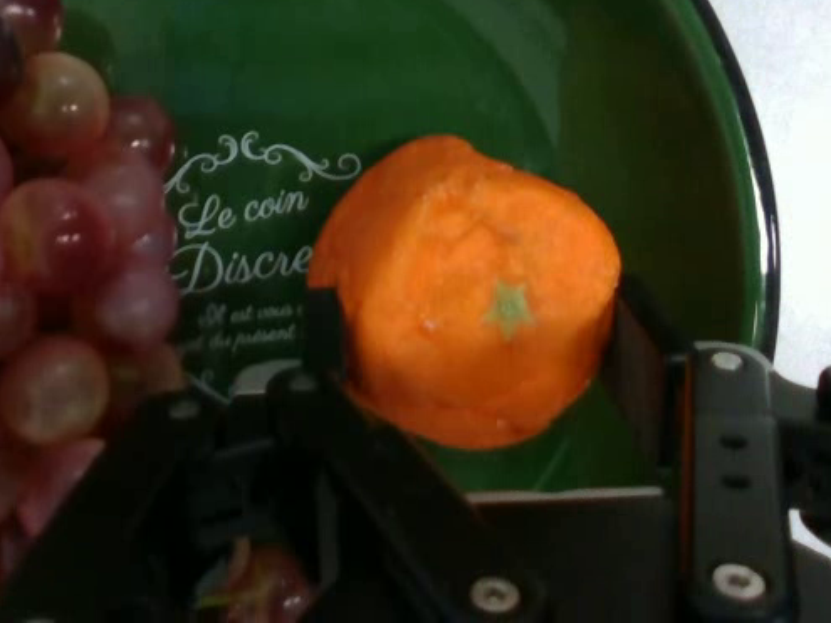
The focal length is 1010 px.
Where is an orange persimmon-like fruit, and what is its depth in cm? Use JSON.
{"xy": [470, 269], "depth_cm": 18.1}
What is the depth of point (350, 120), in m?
0.223
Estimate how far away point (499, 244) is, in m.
0.182
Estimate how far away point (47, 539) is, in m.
0.111
